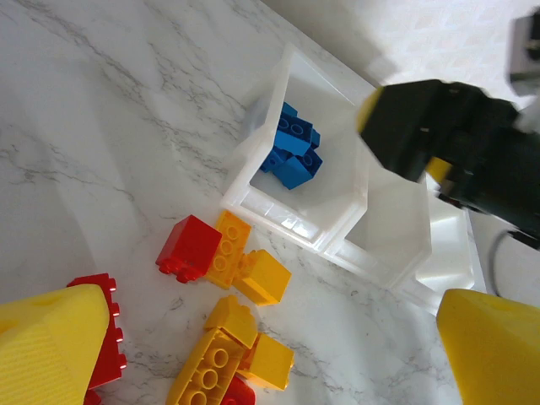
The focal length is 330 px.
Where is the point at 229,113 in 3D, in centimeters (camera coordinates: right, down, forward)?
(-4.4, -9.6, 36.3)

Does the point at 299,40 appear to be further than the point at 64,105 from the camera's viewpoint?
Yes

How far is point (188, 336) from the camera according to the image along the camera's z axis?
260mm

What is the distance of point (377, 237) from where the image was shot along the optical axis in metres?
0.43

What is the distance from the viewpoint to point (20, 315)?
7.1 cm

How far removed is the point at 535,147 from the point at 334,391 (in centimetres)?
28.1

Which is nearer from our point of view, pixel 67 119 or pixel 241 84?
pixel 67 119

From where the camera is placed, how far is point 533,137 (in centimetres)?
18.8

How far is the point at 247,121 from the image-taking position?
14.34 inches

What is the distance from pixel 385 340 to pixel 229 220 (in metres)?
0.26

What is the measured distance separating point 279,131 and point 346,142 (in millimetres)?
96

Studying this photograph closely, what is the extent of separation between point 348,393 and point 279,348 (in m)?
0.13

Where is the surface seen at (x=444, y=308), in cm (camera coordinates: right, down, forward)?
(5.1, 3.1, 9.5)

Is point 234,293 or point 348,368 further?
point 348,368

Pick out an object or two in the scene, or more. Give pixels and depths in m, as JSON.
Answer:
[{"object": "yellow legos", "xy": [229, 346], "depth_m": 0.256}]

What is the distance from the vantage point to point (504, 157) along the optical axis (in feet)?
0.62

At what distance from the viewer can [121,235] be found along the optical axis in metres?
0.25

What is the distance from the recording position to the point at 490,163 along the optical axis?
19.5 centimetres
